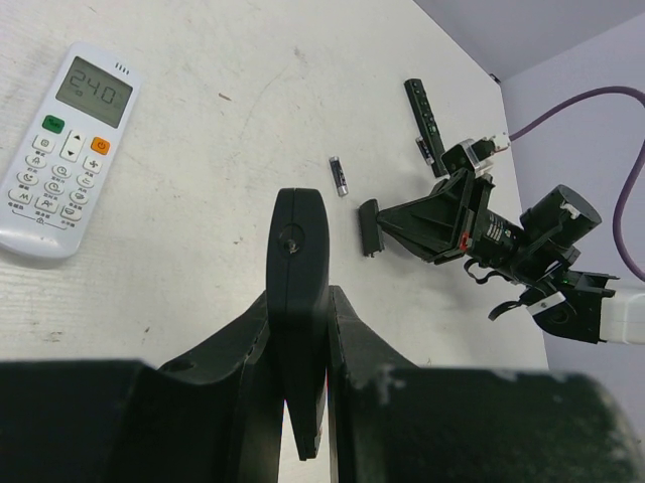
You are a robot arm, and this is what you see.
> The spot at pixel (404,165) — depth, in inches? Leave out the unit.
21.1
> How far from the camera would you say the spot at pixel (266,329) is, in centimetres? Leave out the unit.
9.8
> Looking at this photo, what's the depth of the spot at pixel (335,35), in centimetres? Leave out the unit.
48.7
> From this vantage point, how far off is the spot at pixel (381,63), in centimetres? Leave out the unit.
55.2
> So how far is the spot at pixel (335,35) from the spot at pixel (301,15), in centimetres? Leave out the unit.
5.5
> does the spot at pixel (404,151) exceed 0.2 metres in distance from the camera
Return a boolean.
True
